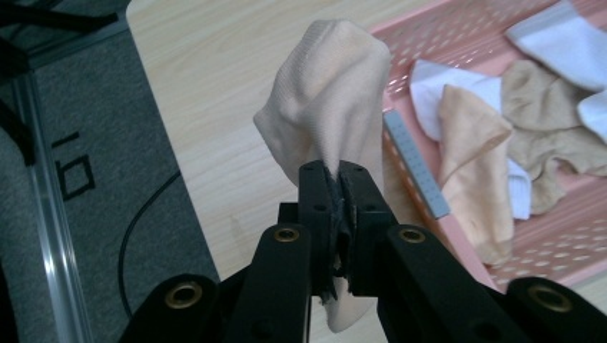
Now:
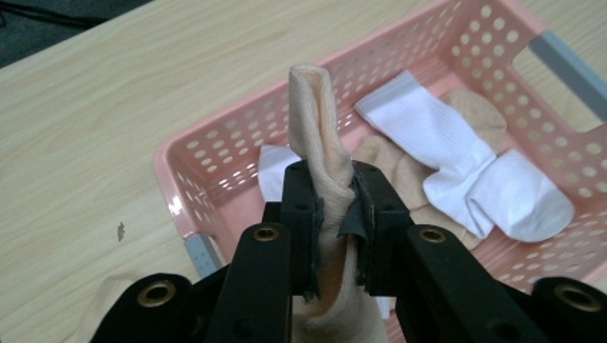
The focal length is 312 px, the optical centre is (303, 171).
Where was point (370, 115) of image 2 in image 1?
[522, 40]
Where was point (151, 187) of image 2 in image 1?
hidden
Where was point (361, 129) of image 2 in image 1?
[510, 54]
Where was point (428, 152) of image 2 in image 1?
[585, 76]
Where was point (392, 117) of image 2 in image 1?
[546, 44]
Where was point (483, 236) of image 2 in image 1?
out of view
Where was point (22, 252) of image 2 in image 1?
[202, 132]
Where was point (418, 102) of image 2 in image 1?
[575, 31]
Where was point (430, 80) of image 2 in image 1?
[590, 10]
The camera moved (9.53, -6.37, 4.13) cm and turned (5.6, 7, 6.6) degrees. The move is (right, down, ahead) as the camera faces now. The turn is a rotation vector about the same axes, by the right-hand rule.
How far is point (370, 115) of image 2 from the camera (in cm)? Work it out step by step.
Same point in image 1: (522, 40)
Lens distortion: small
Corrected for the turn = (522, 40) rotated by (-5.6, -7, -6.6) degrees = (450, 63)
Shift in x = 450 - 370 = 80 px
Pixels from centre = 450 - 303 = 147 px
Depth = (focal length * move right - pixels from centre * move ahead) / shift = (312 * 9.53 - 147 * 4.13) / 80 = (2973.36 - 607.11) / 80 = 2366.25 / 80 = 29.6 cm
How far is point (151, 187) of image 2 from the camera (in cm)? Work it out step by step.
Same point in image 1: hidden, so can't triangulate
Estimated depth ≈ 27.9 cm
